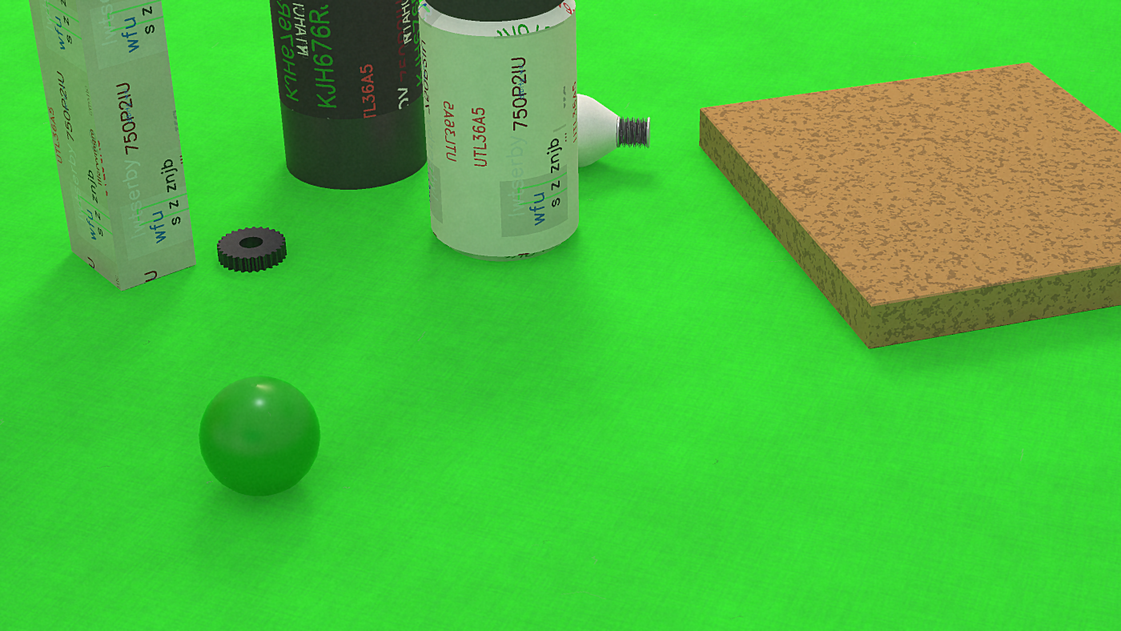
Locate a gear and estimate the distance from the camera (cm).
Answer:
(251, 249), 90.6 cm

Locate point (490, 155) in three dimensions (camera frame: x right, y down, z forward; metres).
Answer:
(-0.032, -0.074, 0.872)

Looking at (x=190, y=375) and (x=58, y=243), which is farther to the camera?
(x=58, y=243)

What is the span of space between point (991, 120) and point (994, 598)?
36.8cm

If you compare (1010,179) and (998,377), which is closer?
(998,377)

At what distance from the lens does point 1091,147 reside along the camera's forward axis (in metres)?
0.95

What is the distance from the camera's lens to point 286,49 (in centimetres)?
95.0

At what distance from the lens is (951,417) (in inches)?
30.83

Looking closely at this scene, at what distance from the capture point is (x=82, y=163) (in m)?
0.87

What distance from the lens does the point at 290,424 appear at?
72.1 centimetres

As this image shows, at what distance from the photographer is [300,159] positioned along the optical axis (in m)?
0.98

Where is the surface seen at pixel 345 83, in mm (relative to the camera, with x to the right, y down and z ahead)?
(-108, -117, 946)

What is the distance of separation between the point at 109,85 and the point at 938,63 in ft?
1.64

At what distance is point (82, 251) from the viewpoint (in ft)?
2.99

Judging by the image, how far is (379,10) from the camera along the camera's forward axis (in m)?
0.93

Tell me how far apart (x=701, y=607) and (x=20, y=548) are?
260mm

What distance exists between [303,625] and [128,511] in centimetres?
10.5

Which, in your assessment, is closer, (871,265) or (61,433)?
(61,433)
